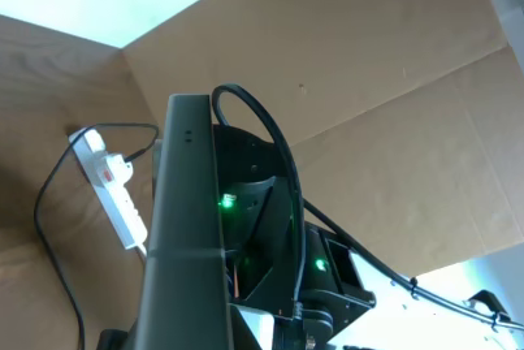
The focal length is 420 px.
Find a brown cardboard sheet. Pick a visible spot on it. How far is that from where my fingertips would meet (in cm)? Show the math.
Where the fingertips would meet: at (199, 327), depth ≈ 9.5 cm
Brown cardboard sheet: at (436, 175), depth ≈ 92.3 cm
Forward = object depth - fingertip depth = 92.3 - 9.5 = 82.8 cm
Right of the fingertips ≈ 51.1 cm
Down from the fingertips ≈ -3.9 cm
Total distance = √(forward² + right² + down²) = √(82.8² + 51.1² + (-3.9)²) = 97.4 cm
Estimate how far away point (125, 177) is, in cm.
68.0
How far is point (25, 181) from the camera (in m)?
0.537
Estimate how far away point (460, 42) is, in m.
0.859
